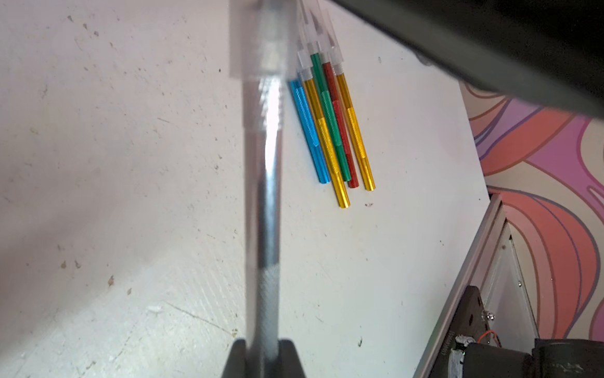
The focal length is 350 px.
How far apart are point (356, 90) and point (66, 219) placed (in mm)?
245

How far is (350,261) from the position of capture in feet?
0.92

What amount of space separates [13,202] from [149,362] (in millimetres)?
86

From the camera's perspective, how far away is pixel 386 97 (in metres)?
0.35

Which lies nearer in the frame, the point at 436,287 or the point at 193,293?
the point at 193,293

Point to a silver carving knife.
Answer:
(267, 208)

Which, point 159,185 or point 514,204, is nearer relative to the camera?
point 159,185

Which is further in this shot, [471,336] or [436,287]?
[471,336]

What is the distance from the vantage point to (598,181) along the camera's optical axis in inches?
20.59

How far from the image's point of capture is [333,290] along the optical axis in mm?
259

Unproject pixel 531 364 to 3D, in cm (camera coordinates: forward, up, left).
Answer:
(34.1, -14.1, -19.5)

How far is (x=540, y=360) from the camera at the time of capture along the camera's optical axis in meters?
0.33

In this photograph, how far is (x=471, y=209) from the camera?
49.6 centimetres

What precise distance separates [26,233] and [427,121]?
0.40m

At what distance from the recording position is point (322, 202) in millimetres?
259

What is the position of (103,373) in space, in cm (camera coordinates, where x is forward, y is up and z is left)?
(14.0, -7.1, 8.2)

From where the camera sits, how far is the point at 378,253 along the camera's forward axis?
311mm
